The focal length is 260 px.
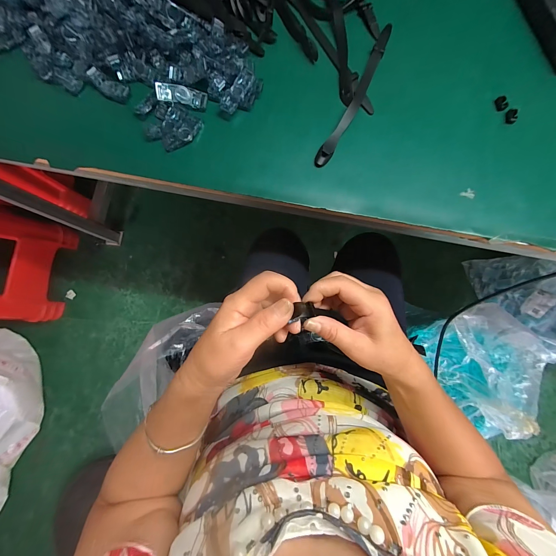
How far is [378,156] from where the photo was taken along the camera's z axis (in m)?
0.335

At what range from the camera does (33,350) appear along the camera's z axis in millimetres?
1003

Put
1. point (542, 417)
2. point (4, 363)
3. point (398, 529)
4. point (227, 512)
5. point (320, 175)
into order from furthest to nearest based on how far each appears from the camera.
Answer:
point (542, 417)
point (4, 363)
point (320, 175)
point (227, 512)
point (398, 529)

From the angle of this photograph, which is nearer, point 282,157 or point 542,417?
point 282,157

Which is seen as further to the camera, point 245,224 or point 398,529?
point 245,224

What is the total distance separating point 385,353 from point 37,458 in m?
1.390

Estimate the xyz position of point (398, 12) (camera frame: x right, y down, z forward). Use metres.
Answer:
(0.169, -0.370, 0.360)

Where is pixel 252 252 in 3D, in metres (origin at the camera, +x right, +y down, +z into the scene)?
(-0.052, -0.052, 0.519)

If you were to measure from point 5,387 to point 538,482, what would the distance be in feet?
5.836

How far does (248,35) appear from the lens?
0.349 metres

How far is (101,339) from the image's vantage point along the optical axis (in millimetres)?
1023

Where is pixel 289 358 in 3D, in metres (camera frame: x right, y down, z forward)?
(0.019, 0.133, 0.426)

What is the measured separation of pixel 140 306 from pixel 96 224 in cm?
34.4

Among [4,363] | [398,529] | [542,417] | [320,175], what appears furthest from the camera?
[542,417]

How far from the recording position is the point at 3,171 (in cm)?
72.1

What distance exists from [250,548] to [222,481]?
7.6 cm

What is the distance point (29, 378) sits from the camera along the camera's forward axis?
2.904 feet

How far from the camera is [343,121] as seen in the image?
329mm

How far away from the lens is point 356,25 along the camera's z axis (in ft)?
1.145

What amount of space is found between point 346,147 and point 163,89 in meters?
0.240

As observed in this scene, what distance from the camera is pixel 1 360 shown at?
84.5 cm

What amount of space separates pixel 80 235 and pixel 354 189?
1121mm

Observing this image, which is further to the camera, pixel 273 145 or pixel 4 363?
pixel 4 363
